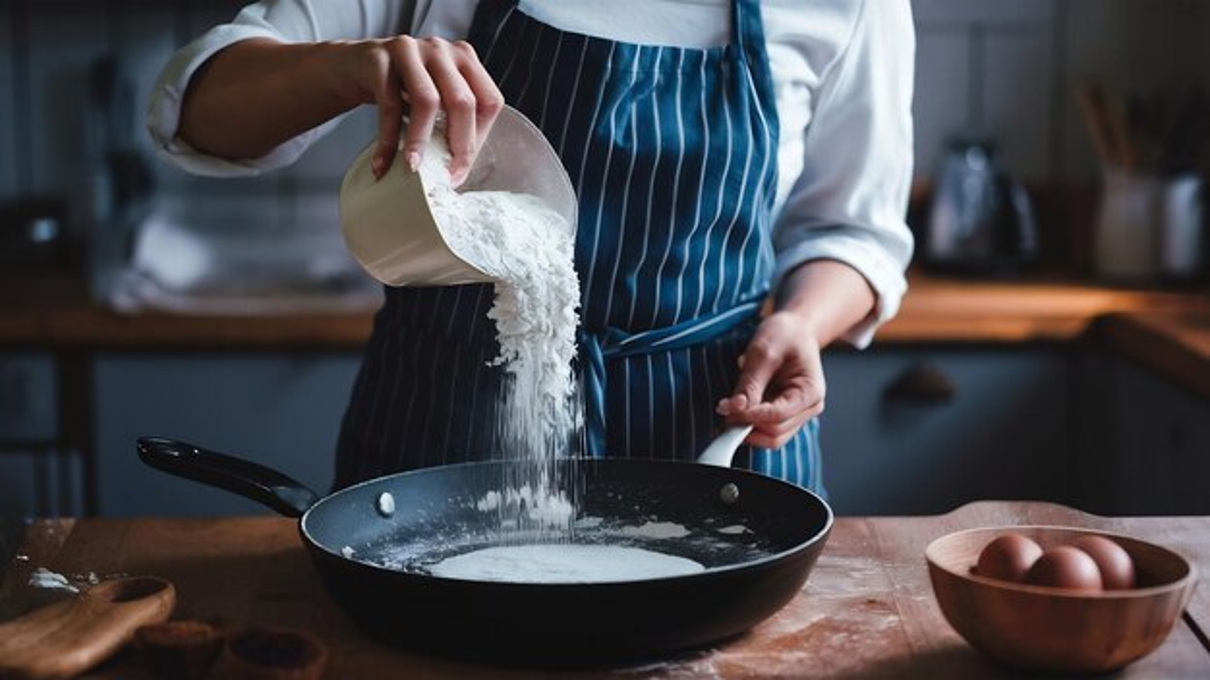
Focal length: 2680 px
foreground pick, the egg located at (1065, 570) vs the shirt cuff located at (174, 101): the egg
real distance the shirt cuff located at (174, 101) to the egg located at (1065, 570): 2 feet
